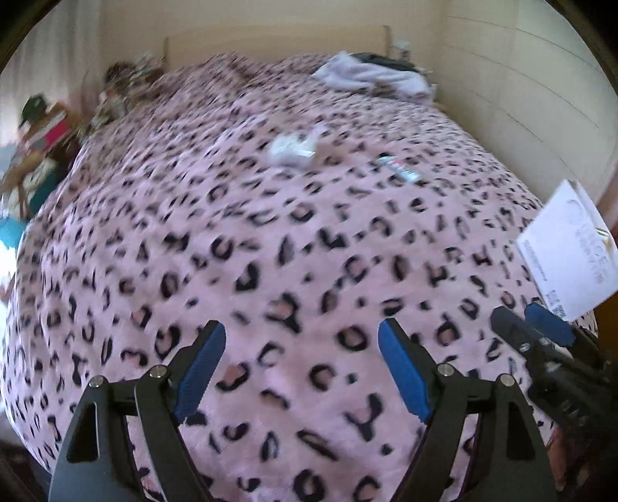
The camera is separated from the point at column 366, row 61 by 0.74 m.
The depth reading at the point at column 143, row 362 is 0.20 m.
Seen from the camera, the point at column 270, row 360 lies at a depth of 0.22 m.
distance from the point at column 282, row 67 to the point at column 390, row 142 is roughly 0.84 m
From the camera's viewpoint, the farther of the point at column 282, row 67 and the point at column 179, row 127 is the point at column 282, row 67.
